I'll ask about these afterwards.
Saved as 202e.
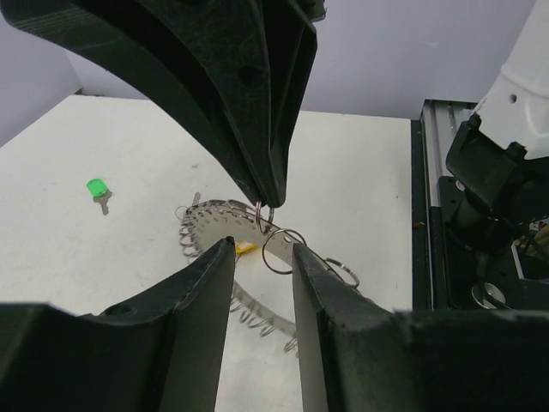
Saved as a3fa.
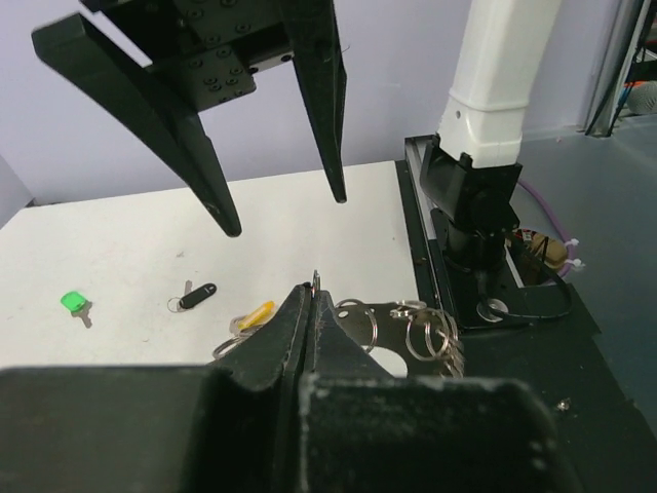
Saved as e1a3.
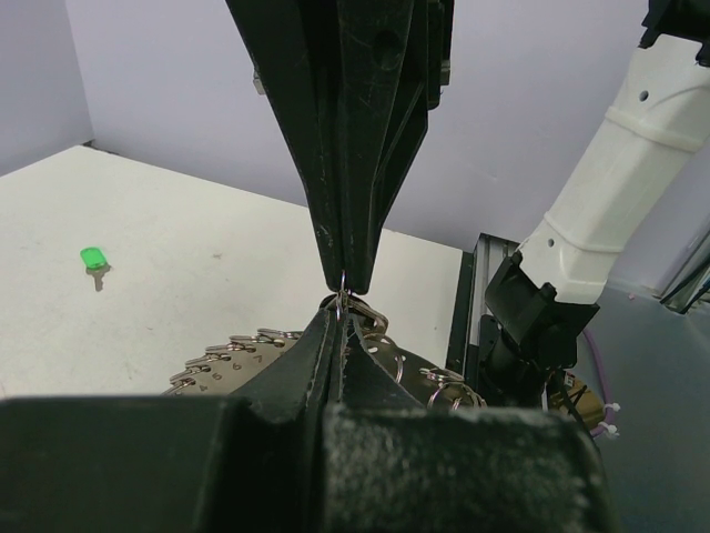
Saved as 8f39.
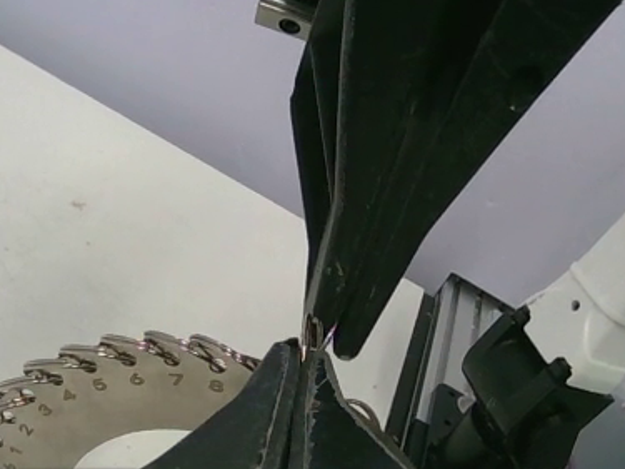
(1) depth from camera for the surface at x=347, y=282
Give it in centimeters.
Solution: roughly 16cm
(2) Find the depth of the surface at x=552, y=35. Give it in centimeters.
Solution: roughly 13cm
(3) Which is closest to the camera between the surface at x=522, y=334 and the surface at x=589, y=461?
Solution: the surface at x=522, y=334
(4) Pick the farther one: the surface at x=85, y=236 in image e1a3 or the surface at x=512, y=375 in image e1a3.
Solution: the surface at x=85, y=236 in image e1a3
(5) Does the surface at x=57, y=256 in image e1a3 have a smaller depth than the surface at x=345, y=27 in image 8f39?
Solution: no
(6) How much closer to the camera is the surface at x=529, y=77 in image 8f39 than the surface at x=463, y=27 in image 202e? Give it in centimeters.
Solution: 36cm
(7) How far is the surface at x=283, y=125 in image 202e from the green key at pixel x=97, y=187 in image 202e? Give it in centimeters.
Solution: roughly 44cm
